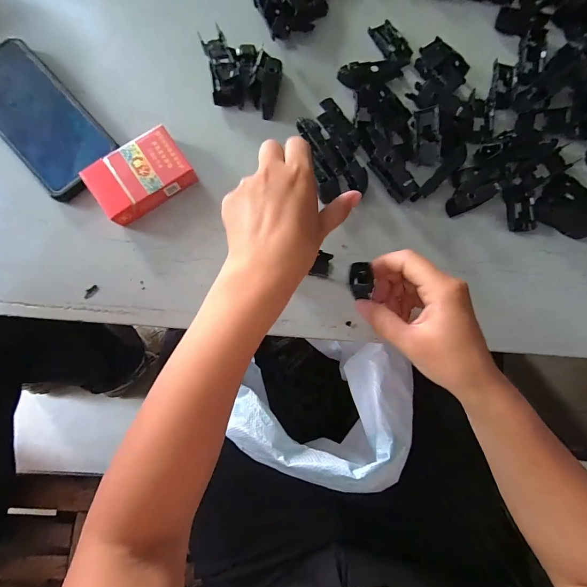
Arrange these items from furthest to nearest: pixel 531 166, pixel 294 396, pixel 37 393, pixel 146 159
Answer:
pixel 37 393, pixel 294 396, pixel 531 166, pixel 146 159

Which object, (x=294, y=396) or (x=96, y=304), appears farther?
(x=294, y=396)

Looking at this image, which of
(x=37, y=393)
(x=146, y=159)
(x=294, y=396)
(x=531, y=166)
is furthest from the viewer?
(x=37, y=393)

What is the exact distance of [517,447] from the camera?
23.0 cm

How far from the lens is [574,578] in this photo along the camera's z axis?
0.234m

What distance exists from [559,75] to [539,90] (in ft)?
0.068

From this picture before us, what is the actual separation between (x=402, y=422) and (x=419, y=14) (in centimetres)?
45.3

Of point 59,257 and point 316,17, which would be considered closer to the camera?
point 59,257

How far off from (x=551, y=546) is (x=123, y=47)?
1.966 ft

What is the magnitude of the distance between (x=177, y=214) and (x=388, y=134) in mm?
227

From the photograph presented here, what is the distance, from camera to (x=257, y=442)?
34.6cm

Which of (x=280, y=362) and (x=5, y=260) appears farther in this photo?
(x=280, y=362)

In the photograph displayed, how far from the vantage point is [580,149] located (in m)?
0.328

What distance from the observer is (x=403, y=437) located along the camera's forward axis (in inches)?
13.36

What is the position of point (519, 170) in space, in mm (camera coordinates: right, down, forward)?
(234, -127, 330)

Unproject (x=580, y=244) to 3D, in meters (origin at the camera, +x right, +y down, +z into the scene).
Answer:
(0.287, -0.049, 0.318)

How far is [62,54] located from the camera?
13.01 inches

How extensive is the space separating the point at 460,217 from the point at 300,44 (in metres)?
0.253

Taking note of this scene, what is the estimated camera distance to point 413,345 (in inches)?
9.06

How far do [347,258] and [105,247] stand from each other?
0.233 metres

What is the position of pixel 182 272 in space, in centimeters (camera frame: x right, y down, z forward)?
(-10.6, -2.0, 30.5)

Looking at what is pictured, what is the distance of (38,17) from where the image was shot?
1.120 ft

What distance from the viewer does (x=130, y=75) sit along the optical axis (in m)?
0.332
